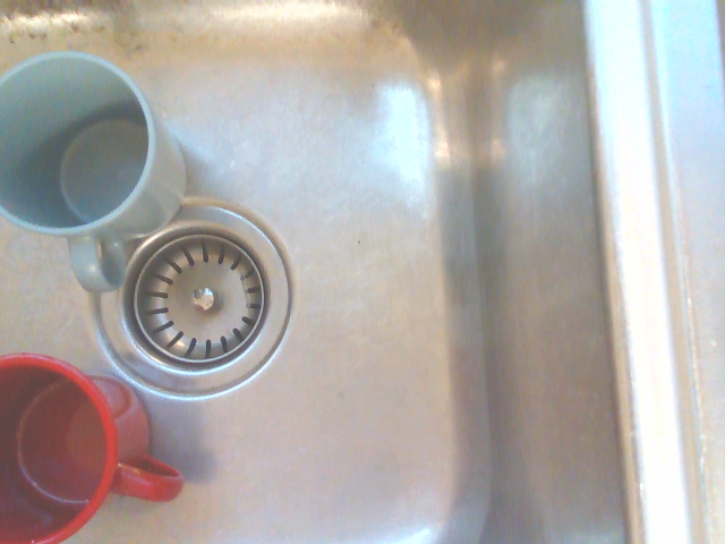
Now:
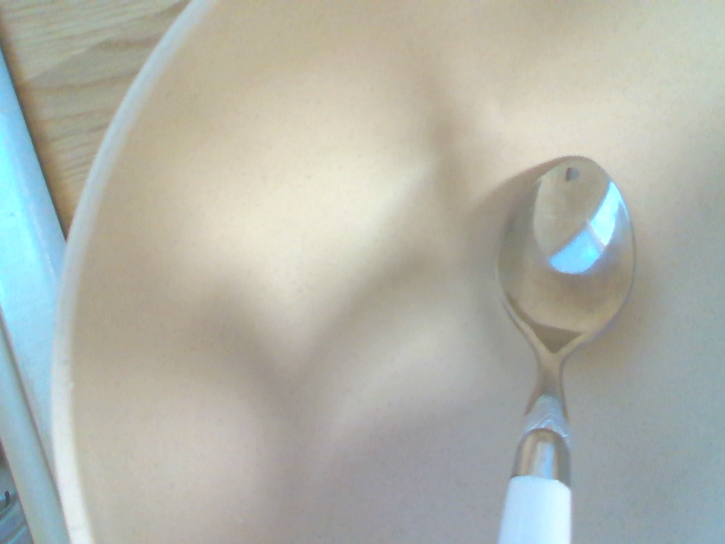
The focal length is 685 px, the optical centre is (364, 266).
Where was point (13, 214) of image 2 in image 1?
[707, 85]
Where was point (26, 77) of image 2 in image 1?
out of view
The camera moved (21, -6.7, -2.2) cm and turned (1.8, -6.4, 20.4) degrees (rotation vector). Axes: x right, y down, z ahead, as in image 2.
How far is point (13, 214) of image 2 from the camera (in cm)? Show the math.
In image 1: (707, 85)
Lens distortion: small
Corrected for the turn = (707, 85) rotated by (-1.8, 6.4, -20.4) degrees = (715, -29)
Parallax in x = 715 - 13 = 702 px
Pixels from centre = 715 - 364 = 351 px
Depth = (focal length * move right - pixels from centre * move ahead) / parallax = (685 * 21 - 351 * (-2.2)) / 702 = (14385 - (-772.2)) / 702 = 15157.2 / 702 = 21.6 cm
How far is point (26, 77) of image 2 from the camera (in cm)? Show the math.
In image 1: out of view, so can't triangulate
Estimated depth ~ 22.5 cm
